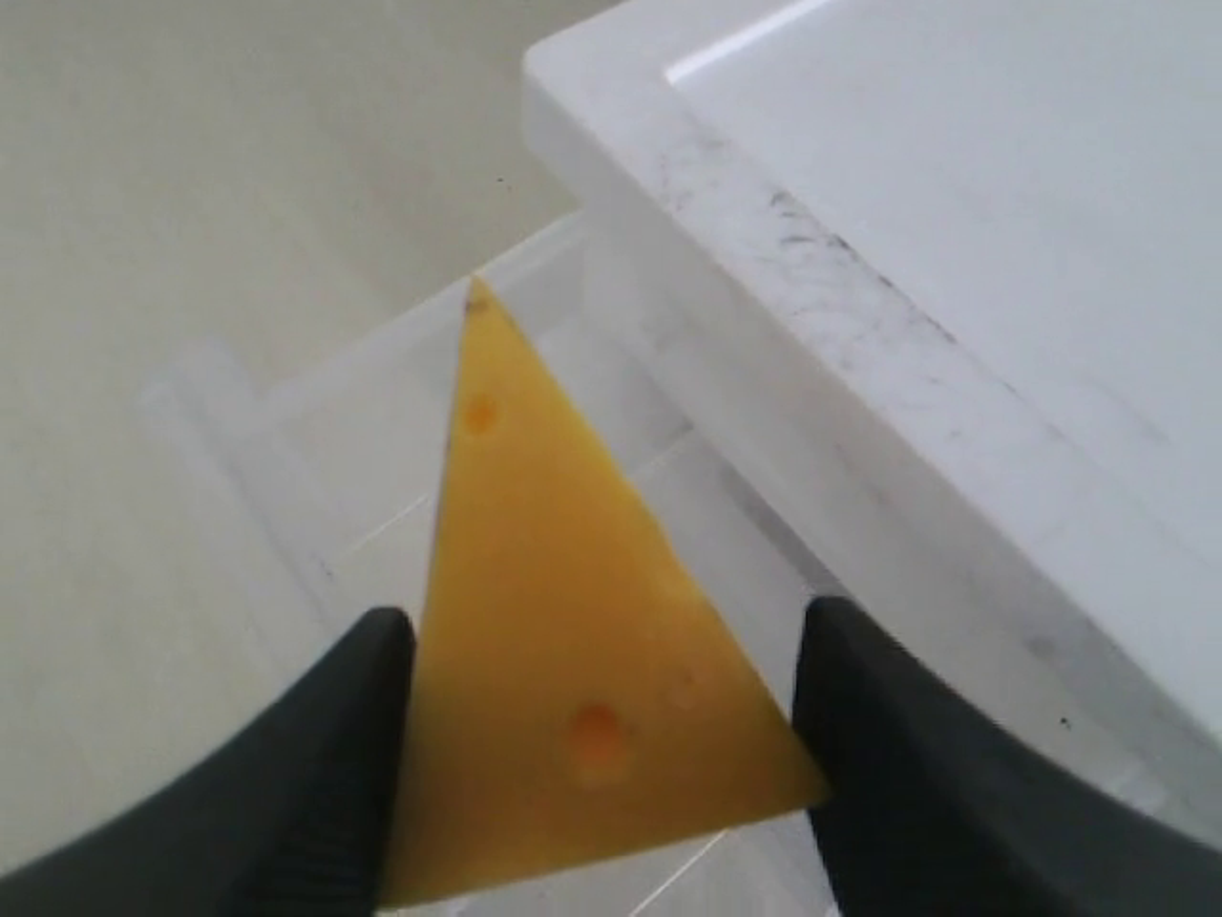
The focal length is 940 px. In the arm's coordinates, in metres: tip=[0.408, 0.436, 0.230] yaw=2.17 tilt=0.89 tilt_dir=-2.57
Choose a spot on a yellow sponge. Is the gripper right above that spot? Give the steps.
Yellow sponge: pixel (543, 516)
Spot straight below the gripper: (602, 669)
Error right in the image: about -0.008 m
Error up in the image: about 0.016 m
Image right, in the arm's axes = (cos(yaw), sin(yaw)) = (cos(2.17), sin(2.17)) = (-0.564, 0.826)
Image up, in the arm's axes = (-sin(yaw), cos(yaw)) = (-0.826, -0.564)
Move = error right * image right + error up * image up = -0.008 * (-0.564, 0.826) + 0.016 * (-0.826, -0.564) = (-0.009, -0.016) m
Target = tip + move = (0.408, 0.436) + (-0.009, -0.016) = (0.399, 0.420) m
Distance to move = sqrt((-0.009)^2 + (-0.016)^2) = 0.018 m
Lined up (within 0.02 m)? 0.018 < 0.02, so yes
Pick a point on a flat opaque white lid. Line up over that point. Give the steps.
Flat opaque white lid: pixel (991, 249)
Spot straight below the gripper: (602, 669)
Error right in the image: about 0.063 m
Error up in the image: about 0.071 m
Image right, in the arm's axes = (cos(yaw), sin(yaw)) = (cos(2.17), sin(2.17)) = (-0.564, 0.826)
Image up, in the arm's axes = (-sin(yaw), cos(yaw)) = (-0.826, -0.564)
Move = error right * image right + error up * image up = 0.063 * (-0.564, 0.826) + 0.071 * (-0.826, -0.564) = (-0.094, 0.012) m
Target = tip + move = (0.408, 0.436) + (-0.094, 0.012) = (0.314, 0.448) m
Distance to move = sqrt((-0.094)^2 + 0.012^2) = 0.095 m
Lined up to begin with (within 0.02 m)? 0.095 >= 0.02, so no
